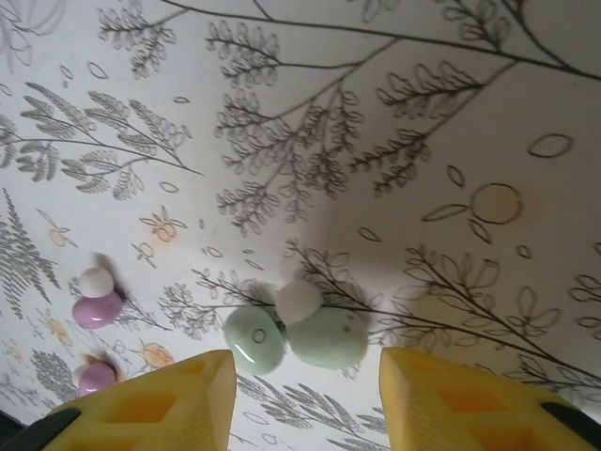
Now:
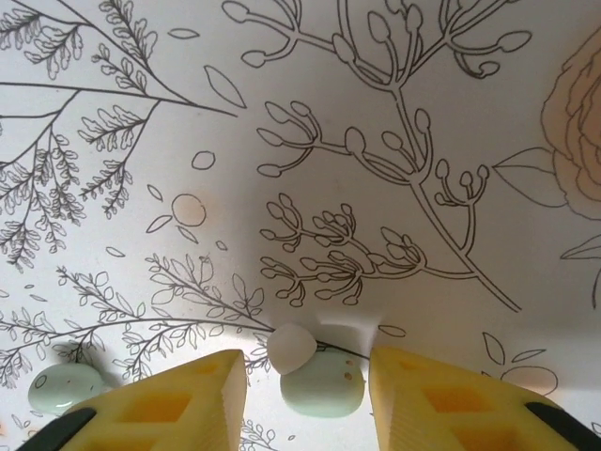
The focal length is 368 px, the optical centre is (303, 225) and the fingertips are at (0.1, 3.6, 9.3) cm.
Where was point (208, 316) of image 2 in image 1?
[464, 325]
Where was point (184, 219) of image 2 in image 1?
[484, 213]
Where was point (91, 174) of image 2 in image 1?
[374, 143]
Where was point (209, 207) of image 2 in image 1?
[530, 204]
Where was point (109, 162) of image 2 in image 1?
[405, 131]
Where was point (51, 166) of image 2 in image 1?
[323, 128]
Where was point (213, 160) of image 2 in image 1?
[567, 147]
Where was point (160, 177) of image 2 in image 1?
[472, 158]
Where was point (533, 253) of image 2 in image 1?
out of view
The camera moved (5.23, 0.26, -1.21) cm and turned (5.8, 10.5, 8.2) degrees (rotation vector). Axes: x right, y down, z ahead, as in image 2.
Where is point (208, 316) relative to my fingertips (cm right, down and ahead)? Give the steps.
Same point in image 1: (464, 325)
Lens distortion: small
With the camera's turn undone = (464, 325) rotated by (-5.8, -10.5, -8.2) degrees = (407, 340)
Parallax in x = 407 - 208 = 199 px
Pixels from centre = 407 - 303 = 104 px
Depth = (focal length * move right - pixels from centre * move ahead) / parallax = (368 * 5.23 - 104 * (-1.21)) / 199 = (1924.64 - (-125.84)) / 199 = 2050.48 / 199 = 10.3 cm
Right of the camera = (x - centre x) * depth / focal length = (208 - 303) * 10.3 / 368 = -2.7 cm
Down from the camera = (y - centre y) * depth / focal length = (316 - 225) * 10.3 / 368 = 2.5 cm
Offset = (right, down, depth) - fingertips = (-2.7, 2.5, 10.3) - (0.1, 3.6, 9.3) = (-2.8, -1.1, 1.0) cm
Is that point where the fingertips would close? maybe
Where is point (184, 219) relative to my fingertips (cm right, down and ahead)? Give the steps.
Same point in image 1: (484, 213)
Lens distortion: small
With the camera's turn undone = (484, 213) rotated by (-5.8, -10.5, -8.2) degrees = (406, 230)
Parallax in x = 406 - 184 = 222 px
Pixels from centre = 406 - 303 = 103 px
Depth = (focal length * move right - pixels from centre * move ahead) / parallax = (368 * 5.23 - 103 * (-1.21)) / 222 = (1924.64 - (-124.63)) / 222 = 2049.27 / 222 = 9.2 cm
Right of the camera = (x - centre x) * depth / focal length = (184 - 303) * 9.2 / 368 = -3.0 cm
Down from the camera = (y - centre y) * depth / focal length = (219 - 225) * 9.2 / 368 = -0.1 cm
Offset = (right, down, depth) - fingertips = (-3.0, -0.1, 9.2) - (0.1, 3.6, 9.3) = (-3.1, -3.7, -0.1) cm
Is that point where the fingertips would close? no
